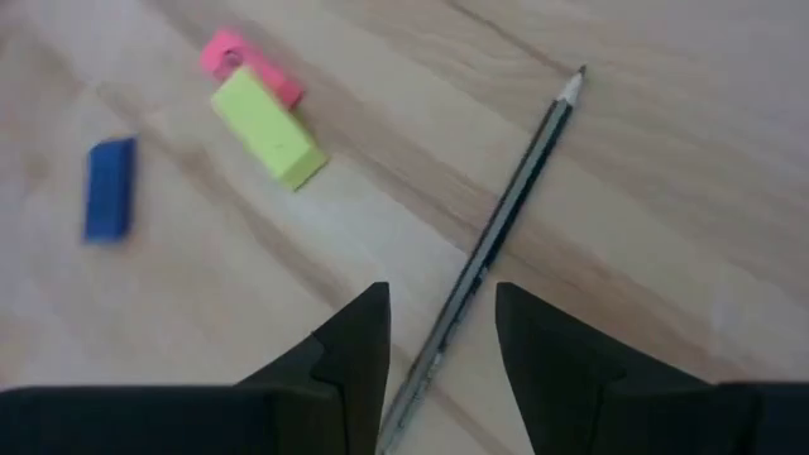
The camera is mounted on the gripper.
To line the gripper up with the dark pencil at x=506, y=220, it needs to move two centimetres right.
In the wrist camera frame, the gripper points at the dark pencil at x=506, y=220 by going up.
